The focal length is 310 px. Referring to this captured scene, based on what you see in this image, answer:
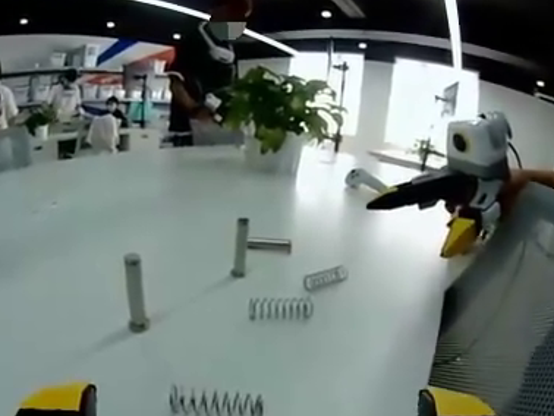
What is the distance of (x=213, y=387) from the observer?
0.160m

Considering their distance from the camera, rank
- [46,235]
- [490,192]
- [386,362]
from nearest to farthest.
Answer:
[386,362] → [490,192] → [46,235]

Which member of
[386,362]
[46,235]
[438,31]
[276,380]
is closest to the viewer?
[276,380]

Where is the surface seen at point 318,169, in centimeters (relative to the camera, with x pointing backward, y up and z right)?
(-115.3, 14.7, 15.6)

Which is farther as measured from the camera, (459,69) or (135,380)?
(459,69)

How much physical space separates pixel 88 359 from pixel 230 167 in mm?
844

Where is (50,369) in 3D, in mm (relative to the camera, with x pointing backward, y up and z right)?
(-140, -99, -147)

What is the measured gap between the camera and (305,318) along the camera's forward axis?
243 mm

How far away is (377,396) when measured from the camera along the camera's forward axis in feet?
0.539

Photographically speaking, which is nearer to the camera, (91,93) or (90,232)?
(90,232)

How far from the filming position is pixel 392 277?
1.105 feet

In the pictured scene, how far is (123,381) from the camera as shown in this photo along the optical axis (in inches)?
5.90

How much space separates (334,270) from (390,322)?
0.103 meters

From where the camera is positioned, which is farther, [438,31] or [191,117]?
[438,31]

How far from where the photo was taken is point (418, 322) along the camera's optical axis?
25.0cm

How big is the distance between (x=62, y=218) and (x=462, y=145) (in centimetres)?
56.0

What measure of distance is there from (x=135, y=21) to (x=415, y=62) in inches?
184.09

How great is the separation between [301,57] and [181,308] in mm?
6082

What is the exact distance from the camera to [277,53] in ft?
18.437

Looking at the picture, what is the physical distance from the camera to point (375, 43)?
4.720 meters

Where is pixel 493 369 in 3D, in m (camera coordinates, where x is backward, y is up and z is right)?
(-0.170, -0.116, 0.168)

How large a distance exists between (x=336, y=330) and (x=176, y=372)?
0.129m

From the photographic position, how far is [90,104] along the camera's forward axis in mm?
4065
